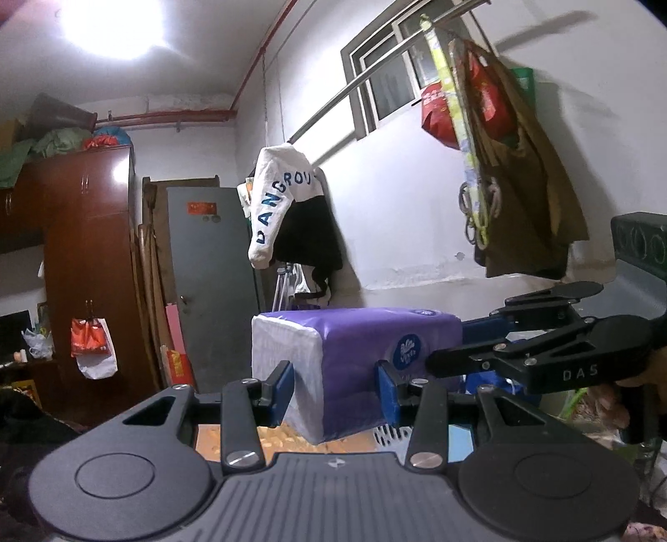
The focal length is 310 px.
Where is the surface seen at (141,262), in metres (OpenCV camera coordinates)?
(-1.628, -0.285, 2.245)

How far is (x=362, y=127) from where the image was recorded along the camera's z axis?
1.270 metres

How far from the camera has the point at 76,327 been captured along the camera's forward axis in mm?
1650

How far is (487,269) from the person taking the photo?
63.7 cm

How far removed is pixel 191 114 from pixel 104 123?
36.52 inches

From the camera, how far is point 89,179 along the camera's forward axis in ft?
5.575

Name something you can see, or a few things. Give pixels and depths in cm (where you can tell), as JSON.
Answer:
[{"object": "white jacket", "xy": [279, 200], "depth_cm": 127.1}, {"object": "purple tissue pack", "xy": [358, 367]}, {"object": "grey door", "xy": [212, 284], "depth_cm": 254.3}, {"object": "basket", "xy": [385, 436]}]

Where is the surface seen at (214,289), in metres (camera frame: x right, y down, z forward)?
(-1.043, -0.059, 2.554)

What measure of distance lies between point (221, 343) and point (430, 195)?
2.172 m

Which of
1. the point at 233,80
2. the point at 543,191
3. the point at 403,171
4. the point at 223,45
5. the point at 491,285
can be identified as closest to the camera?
the point at 543,191

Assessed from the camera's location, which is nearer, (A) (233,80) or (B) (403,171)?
(B) (403,171)

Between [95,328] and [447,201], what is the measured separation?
2.285 m

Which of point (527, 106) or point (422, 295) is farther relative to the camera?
point (422, 295)

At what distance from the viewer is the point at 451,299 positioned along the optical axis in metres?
1.005

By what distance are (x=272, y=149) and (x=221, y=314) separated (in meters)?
1.657

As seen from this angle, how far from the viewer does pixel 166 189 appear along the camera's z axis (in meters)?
2.308

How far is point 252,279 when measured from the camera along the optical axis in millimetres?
2756

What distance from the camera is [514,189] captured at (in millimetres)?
565
